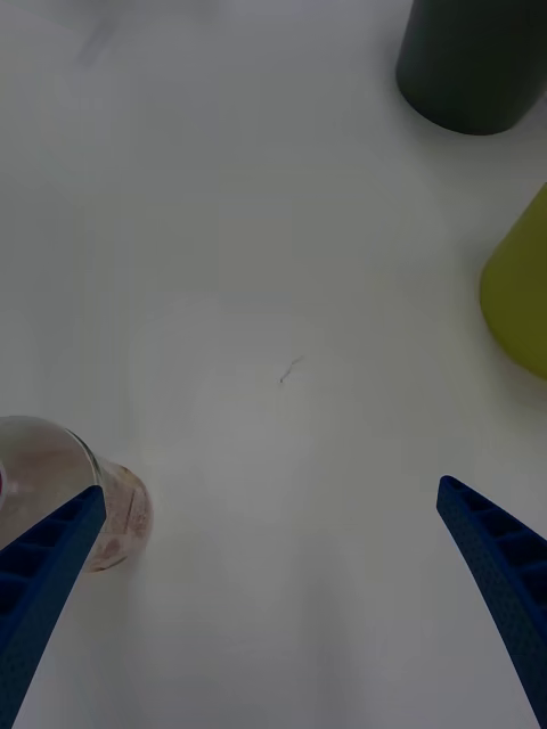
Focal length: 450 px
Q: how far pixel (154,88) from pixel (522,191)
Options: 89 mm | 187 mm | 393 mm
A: 393 mm
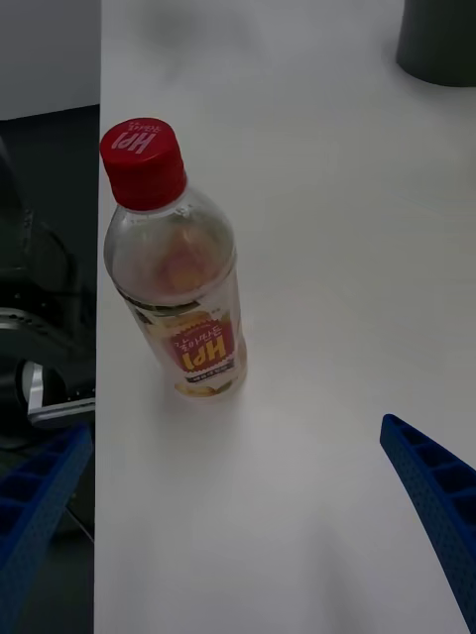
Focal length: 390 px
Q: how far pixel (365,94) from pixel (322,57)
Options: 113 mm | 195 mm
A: 113 mm
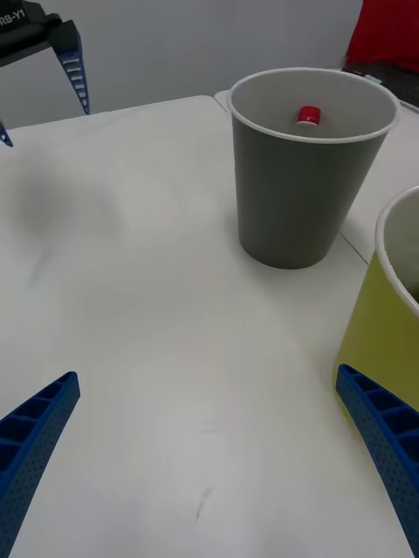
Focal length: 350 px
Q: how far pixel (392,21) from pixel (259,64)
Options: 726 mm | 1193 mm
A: 726 mm
